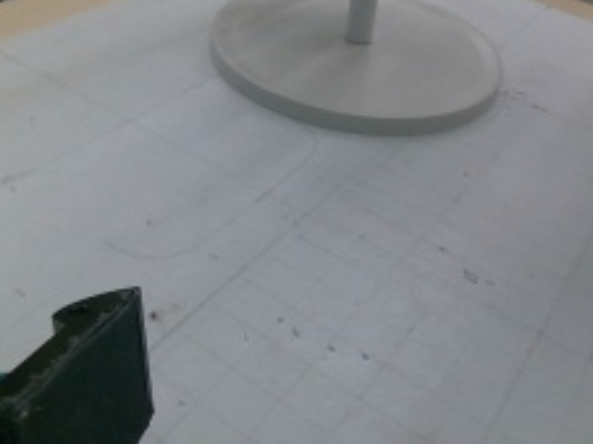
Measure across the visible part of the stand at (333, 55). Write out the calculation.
Physical size ≈ 20.5 cm
Opposite edges: (211, 55), (497, 55)
Apparent size = 497 − 211 = 286 px
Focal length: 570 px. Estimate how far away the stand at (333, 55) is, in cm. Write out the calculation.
Distance from the camera = focal length × physical size / apparent size = 570 × 20.5 / 286 = 40.9 cm
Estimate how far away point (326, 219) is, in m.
0.288
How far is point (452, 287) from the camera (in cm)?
26.6
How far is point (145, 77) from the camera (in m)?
0.360
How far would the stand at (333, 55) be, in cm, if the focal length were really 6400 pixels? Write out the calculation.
Distance from the camera = focal length × physical size / apparent size = 6400 × 20.5 / 286 = 458.7 cm
